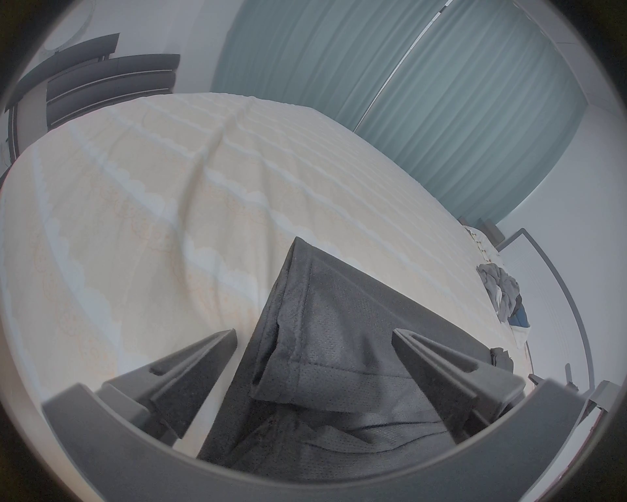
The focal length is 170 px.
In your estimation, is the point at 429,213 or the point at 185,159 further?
the point at 429,213

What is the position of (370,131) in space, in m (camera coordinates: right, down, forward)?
(0.485, -0.992, 1.179)

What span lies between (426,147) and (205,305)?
1686 mm

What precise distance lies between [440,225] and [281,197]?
23.95 inches

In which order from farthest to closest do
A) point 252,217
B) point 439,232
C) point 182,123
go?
point 439,232 → point 182,123 → point 252,217

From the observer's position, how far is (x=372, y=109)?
1070 mm

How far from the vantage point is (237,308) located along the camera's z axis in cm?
9.5

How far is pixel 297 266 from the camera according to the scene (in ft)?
0.44

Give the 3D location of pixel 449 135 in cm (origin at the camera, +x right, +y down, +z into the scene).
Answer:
(111.8, -94.4, 96.3)

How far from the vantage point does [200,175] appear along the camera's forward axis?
0.14 meters

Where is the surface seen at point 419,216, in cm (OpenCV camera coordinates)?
(30.5, -9.9, 42.6)

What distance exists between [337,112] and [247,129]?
52.92 inches

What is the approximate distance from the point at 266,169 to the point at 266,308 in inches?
6.77

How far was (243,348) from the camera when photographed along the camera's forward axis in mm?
84

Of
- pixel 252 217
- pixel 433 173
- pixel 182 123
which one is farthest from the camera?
pixel 433 173

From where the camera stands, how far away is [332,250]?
0.17m

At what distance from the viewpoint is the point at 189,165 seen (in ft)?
0.46

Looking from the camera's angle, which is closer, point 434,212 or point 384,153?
point 434,212

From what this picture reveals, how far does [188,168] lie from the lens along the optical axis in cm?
13.7

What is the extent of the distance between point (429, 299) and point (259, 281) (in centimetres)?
22.3

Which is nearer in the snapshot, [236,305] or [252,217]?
[236,305]

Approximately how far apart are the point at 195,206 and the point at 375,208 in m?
0.27

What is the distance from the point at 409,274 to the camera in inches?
8.47
